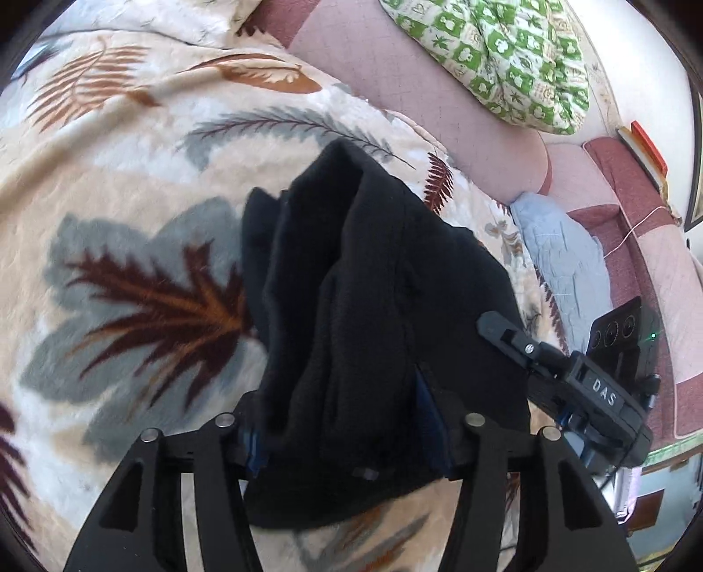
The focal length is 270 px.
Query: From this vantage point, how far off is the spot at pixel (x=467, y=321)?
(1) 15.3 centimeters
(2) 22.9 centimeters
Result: 1
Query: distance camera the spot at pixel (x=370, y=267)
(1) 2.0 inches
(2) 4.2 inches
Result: 2
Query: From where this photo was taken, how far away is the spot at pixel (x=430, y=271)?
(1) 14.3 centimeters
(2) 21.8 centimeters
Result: 1
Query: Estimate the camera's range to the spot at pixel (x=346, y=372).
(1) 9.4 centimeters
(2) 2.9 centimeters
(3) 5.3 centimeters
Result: 1
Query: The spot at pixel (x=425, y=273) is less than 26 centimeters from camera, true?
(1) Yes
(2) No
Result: 1
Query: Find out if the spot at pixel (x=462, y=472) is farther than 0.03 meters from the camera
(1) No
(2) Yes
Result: 2
